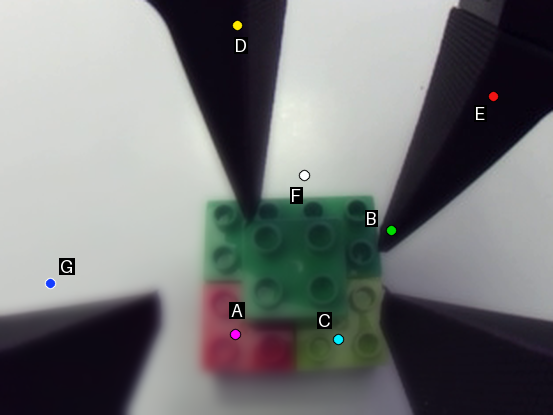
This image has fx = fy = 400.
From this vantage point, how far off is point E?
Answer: ~7.2 centimeters.
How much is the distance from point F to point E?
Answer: ~10.7 centimeters.
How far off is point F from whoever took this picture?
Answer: ~17.3 centimeters.
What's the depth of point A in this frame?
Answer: ~12.6 centimeters.
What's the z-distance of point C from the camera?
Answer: ~12.6 centimeters.
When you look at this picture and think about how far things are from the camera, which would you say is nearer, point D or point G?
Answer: Point D.
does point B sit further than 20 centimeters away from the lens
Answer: No.
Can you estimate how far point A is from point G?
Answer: ~9.2 centimeters.
